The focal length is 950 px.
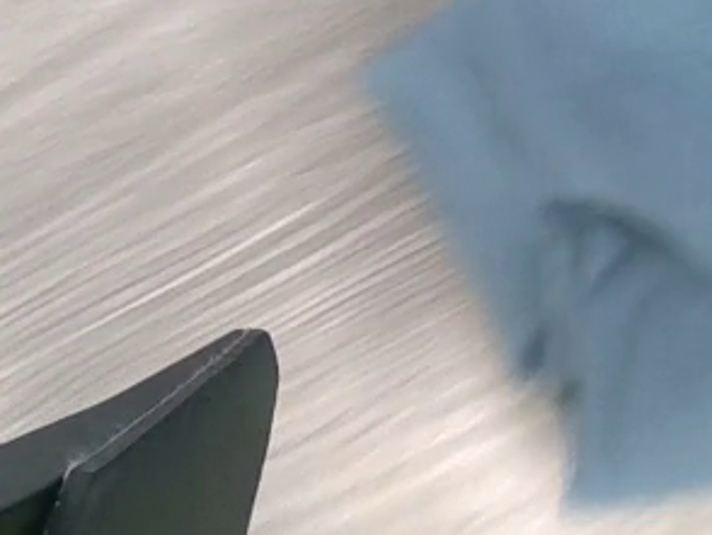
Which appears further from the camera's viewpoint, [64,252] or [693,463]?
[64,252]

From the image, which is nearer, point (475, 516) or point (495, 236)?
point (495, 236)

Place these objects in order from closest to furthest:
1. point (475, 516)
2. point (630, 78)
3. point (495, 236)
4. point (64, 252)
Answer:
point (630, 78) < point (495, 236) < point (475, 516) < point (64, 252)

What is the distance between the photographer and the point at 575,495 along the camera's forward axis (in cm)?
19.8

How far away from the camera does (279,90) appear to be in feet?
0.765

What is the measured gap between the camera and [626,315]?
0.187 m

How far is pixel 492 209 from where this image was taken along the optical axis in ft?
0.694

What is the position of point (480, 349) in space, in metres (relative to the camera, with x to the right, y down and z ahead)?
(0.030, 0.020, 0.228)

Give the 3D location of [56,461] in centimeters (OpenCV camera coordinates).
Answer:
(-2.8, 1.9, 9.8)

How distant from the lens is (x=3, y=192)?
26.1 centimetres

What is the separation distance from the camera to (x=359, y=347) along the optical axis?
23.8cm

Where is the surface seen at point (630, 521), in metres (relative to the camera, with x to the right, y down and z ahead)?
(0.067, 0.062, 0.224)

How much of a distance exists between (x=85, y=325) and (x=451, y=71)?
11.9 cm

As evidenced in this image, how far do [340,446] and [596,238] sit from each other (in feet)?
0.297

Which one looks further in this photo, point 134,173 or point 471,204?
point 134,173

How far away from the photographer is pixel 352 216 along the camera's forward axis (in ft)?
0.764

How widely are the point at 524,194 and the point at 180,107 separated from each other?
3.57 inches

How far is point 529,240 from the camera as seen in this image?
20.6 cm

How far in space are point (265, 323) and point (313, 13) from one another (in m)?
0.077

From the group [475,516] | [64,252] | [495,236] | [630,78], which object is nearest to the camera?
[630,78]

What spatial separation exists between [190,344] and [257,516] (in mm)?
48

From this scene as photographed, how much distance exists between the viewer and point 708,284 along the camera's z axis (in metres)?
0.179

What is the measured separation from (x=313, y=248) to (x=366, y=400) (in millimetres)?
40
